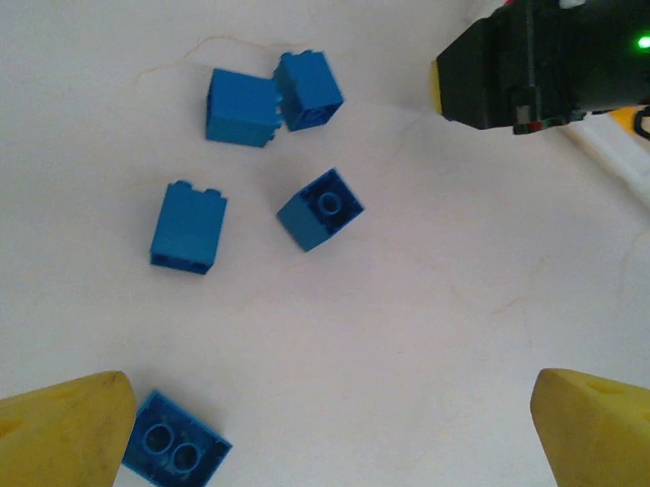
Prompt: If x increases rightward in the image, is the image x of the blue lego at pixel (186, 238) minus the image x of the blue brick at pixel (323, 207) negative or positive?
Response: negative

Prompt: After img = np.fliplr(img), which side of the blue lego at pixel (186, 238) is the blue brick at pixel (323, 207) on, right or left?
Response: left

